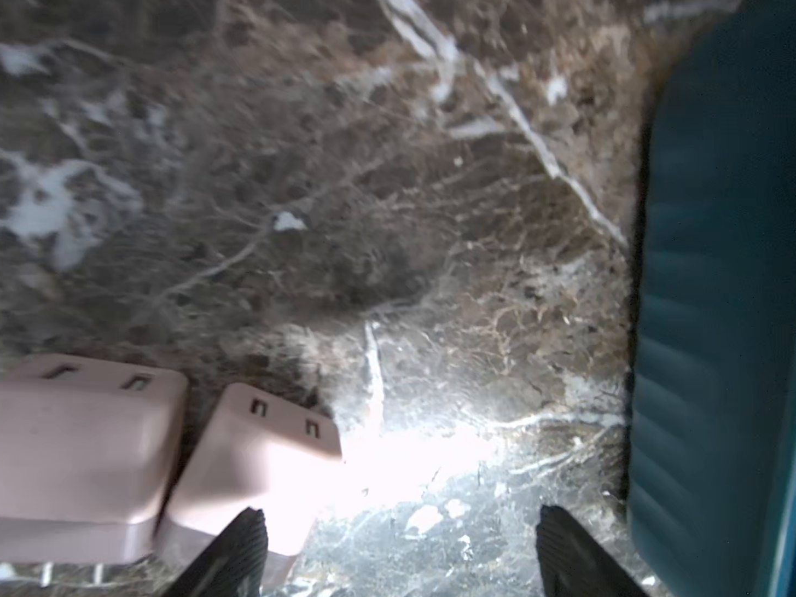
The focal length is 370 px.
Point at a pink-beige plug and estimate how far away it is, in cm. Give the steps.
Position in the image: (265, 462)
Edge pixels: (189, 460), (312, 523)
Span in the image = √((312 - 189)² + (523 - 460)²) = 138 px
Physical span ≈ 3.9 cm
Distance = focal length × physical span / span in the image = 370 × 3.9 / 138 = 10.5 cm
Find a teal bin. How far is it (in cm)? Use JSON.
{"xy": [779, 496], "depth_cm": 9.5}
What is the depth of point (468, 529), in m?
0.158
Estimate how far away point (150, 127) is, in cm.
10.2
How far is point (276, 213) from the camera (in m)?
0.114
